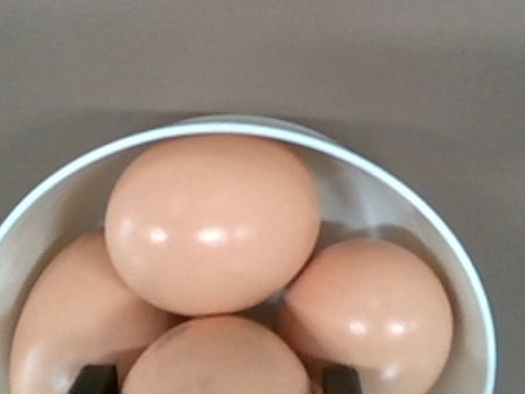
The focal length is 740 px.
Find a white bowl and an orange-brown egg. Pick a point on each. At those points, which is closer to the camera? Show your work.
White bowl: pixel (366, 202), depth: about 18.6 cm
Orange-brown egg: pixel (213, 214), depth: about 15.2 cm
Compare the depths: 15.2 < 18.6
Closer: orange-brown egg
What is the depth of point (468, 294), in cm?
17.2
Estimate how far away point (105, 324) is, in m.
0.17
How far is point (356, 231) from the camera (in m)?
0.19
